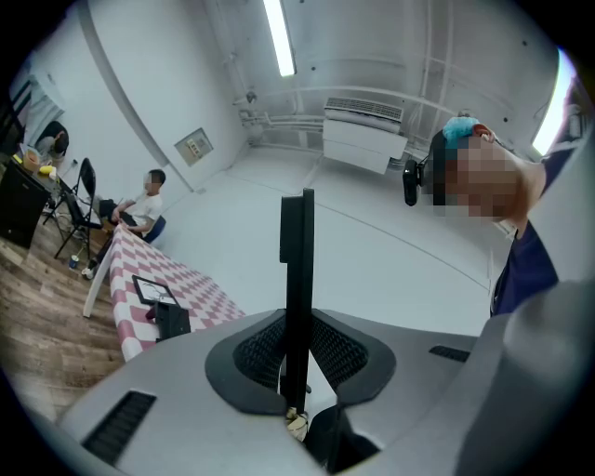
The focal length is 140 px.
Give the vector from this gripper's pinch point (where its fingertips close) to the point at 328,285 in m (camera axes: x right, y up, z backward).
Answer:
(0.260, -0.333, -1.001)

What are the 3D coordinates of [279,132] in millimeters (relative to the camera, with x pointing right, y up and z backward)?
(-298, 1899, -2129)

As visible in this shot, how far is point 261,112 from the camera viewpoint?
192.4cm

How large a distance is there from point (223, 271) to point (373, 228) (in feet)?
5.225

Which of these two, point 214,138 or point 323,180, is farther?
point 214,138

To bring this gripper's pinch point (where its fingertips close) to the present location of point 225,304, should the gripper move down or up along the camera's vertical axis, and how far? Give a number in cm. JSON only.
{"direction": "down", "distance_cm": 45.2}

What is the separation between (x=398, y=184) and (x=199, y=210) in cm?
294.1

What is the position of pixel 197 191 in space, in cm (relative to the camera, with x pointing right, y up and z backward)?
(-180.7, 86.9, -219.4)

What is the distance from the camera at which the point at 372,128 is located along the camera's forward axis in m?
1.159

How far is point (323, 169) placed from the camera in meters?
1.916

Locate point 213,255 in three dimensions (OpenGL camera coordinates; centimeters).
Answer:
(-95.1, -18.3, -147.2)

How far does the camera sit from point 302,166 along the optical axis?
6.656ft

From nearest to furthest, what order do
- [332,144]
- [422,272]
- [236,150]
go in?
[422,272] → [332,144] → [236,150]

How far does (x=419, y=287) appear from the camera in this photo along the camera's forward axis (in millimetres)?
936

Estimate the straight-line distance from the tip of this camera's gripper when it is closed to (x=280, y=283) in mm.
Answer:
1146

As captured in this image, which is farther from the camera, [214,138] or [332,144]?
[214,138]

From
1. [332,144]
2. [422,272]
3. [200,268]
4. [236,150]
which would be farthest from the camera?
[236,150]

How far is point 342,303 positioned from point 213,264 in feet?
4.454

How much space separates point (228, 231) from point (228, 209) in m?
0.394

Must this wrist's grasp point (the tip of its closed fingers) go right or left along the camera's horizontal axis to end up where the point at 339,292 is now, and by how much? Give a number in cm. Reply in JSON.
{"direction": "right", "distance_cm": 34.5}

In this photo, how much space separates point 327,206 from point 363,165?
0.751 metres

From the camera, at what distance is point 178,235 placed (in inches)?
69.98

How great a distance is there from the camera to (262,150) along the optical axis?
251.1 cm

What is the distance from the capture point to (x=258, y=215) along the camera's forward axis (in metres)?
1.657

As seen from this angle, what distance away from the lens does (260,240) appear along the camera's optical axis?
146.4 cm

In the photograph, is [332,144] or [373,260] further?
[332,144]

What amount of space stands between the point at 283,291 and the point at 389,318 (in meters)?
0.888
